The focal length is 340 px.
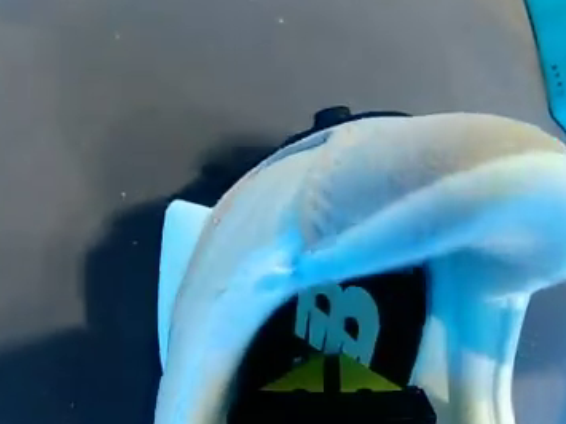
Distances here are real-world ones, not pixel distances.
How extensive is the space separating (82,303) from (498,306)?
0.14 m

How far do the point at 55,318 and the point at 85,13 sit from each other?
0.452 feet

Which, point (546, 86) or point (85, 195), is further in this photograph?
point (546, 86)

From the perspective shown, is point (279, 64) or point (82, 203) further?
point (279, 64)

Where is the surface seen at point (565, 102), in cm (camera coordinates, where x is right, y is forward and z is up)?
(29.6, 25.3, 12.7)

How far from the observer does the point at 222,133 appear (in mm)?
141

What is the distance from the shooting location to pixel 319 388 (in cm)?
8.3

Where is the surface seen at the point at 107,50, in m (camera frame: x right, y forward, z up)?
(-0.083, 0.126, 0.074)

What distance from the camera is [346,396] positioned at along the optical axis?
0.248 ft

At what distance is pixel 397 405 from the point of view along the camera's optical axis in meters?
0.07

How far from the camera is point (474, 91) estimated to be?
8.38 inches

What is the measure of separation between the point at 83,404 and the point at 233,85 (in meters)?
0.15

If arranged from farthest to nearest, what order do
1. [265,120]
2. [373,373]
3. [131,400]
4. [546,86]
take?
[546,86]
[265,120]
[131,400]
[373,373]

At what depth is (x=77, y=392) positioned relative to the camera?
102 mm

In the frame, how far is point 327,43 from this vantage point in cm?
16.8

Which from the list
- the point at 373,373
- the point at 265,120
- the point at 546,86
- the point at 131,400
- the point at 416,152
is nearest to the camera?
the point at 416,152

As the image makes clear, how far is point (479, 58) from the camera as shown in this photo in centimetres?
22.6

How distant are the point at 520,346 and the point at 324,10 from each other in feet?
0.90

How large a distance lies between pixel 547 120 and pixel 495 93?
10.8 cm

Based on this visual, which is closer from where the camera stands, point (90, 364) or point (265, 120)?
point (90, 364)

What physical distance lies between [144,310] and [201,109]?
0.09 metres

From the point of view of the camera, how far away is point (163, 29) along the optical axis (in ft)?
0.45

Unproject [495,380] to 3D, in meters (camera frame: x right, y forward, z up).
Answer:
(0.055, 0.068, -0.045)
